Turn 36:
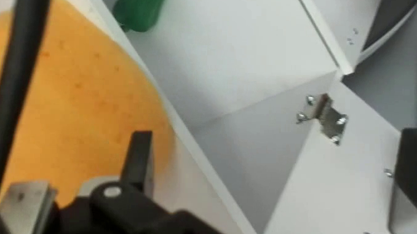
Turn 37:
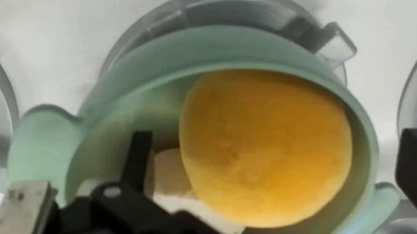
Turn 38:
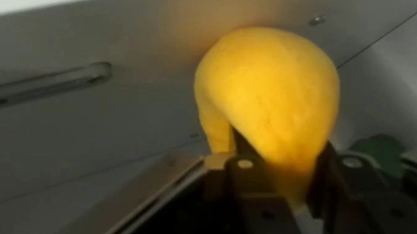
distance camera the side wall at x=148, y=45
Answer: It's about 15.2 cm away.
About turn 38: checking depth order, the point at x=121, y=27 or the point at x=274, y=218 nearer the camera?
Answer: Pretty sure it's the point at x=274, y=218.
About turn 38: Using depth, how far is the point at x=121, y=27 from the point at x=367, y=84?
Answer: Close to 18.8 cm.
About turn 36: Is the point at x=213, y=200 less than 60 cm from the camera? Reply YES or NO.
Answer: YES
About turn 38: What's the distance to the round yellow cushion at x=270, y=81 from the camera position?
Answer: Estimated at 14.2 cm.
